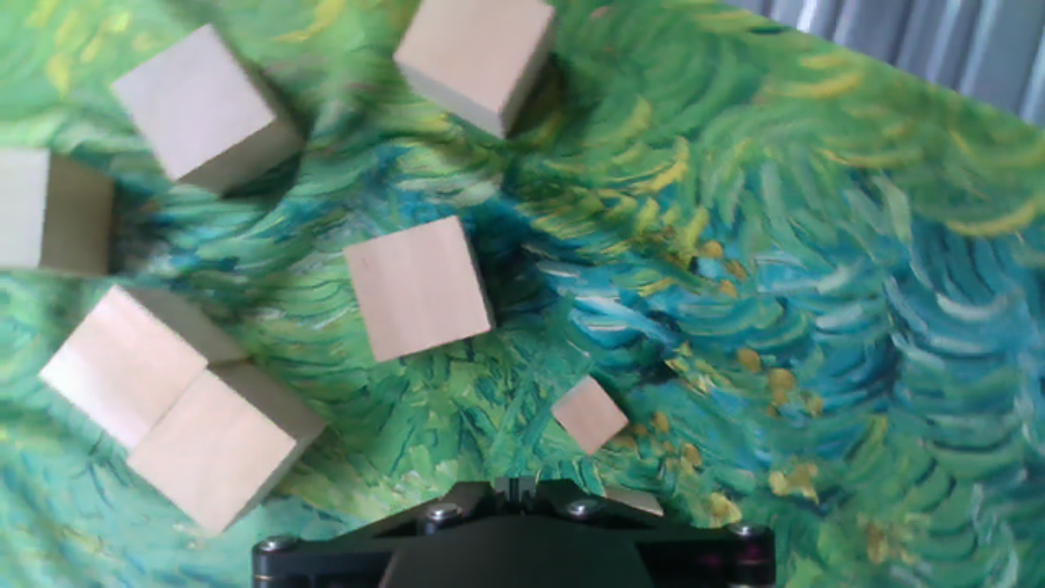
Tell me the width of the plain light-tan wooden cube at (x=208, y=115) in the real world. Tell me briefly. Roughly 2.4 inches.
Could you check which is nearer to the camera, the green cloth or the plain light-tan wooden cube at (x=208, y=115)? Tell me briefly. Going with the plain light-tan wooden cube.
